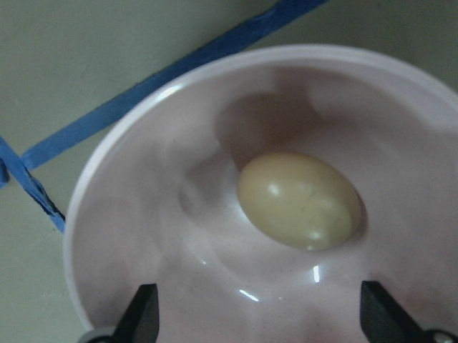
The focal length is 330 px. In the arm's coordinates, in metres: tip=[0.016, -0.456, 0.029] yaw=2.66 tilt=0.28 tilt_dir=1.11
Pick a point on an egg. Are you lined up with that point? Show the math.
Egg: pixel (293, 196)
Where the gripper would land: (253, 263)
Offset right in the picture ≈ 0.014 m
Offset up in the picture ≈ 0.053 m
Picture right, in the arm's axes = (cos(yaw), sin(yaw)) = (cos(2.66), sin(2.66)) = (-0.886, 0.463)
Picture up, in the arm's axes = (-sin(yaw), cos(yaw)) = (-0.463, -0.886)
Move = offset right · picture right + offset up · picture up = 0.014 · (-0.886, 0.463) + 0.053 · (-0.463, -0.886) = (-0.037, -0.040) m
Target = tip + move = (0.016, -0.456) + (-0.037, -0.040) = (-0.021, -0.496) m
Length of the move = √((-0.037)² + (-0.040)²) = 0.054 m
Lined up (within 0.02 m)? 0.054 ≥ 0.02, so no
